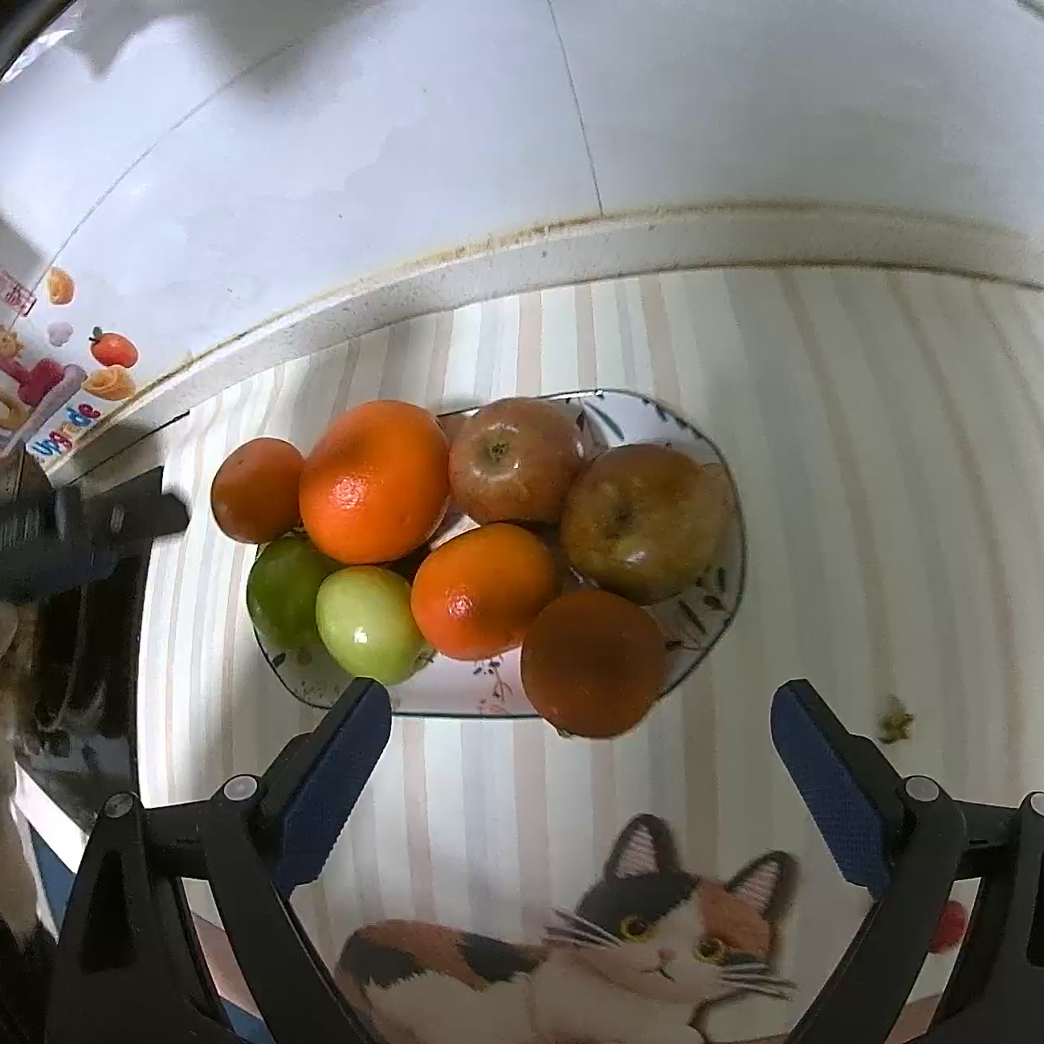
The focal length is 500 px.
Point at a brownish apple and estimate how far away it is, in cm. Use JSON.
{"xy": [643, 523], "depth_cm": 17.9}
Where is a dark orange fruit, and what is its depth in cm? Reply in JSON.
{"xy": [595, 663], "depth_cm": 16.2}
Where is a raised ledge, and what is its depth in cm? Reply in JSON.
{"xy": [663, 250], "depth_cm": 27.9}
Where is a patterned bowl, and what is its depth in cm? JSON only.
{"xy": [691, 635], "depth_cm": 20.6}
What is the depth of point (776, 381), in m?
0.256
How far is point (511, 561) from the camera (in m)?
0.189
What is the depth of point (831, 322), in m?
0.260
